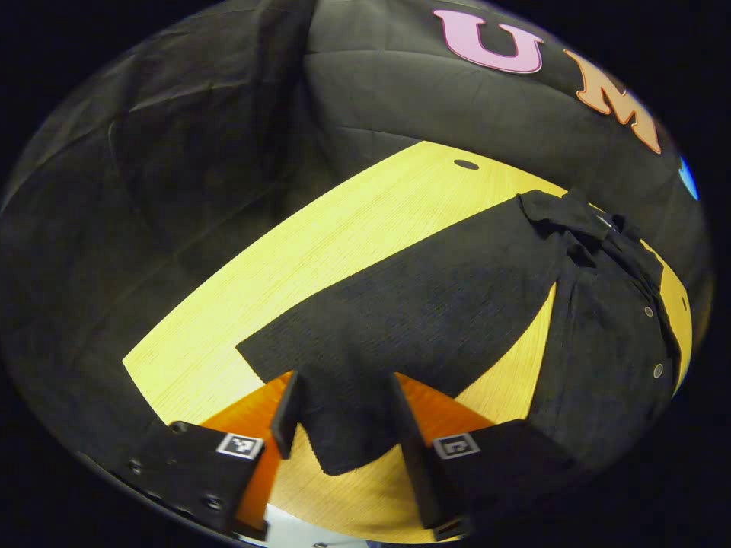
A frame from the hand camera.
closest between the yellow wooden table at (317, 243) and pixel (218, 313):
pixel (218, 313)
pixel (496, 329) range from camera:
154 millimeters
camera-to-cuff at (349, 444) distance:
100 millimeters
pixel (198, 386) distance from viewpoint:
106 millimeters
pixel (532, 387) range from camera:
121 millimeters
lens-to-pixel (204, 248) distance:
461 millimeters
